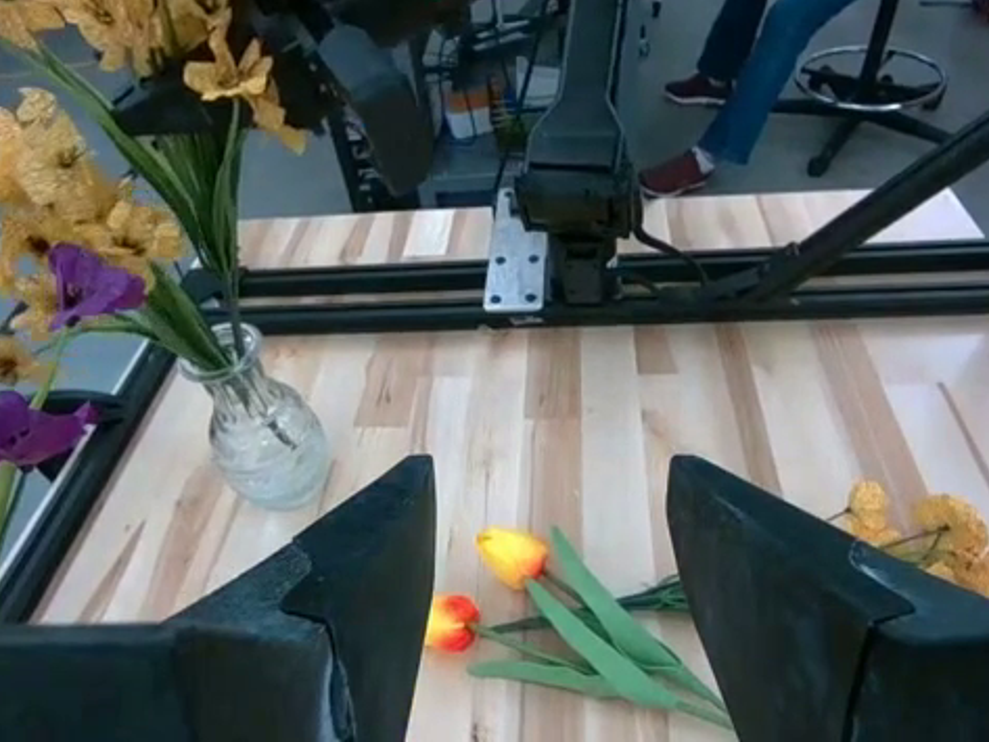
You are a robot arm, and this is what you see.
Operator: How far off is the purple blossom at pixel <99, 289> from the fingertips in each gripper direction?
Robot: 12.8cm left / 0.9cm up / 10.2cm forward
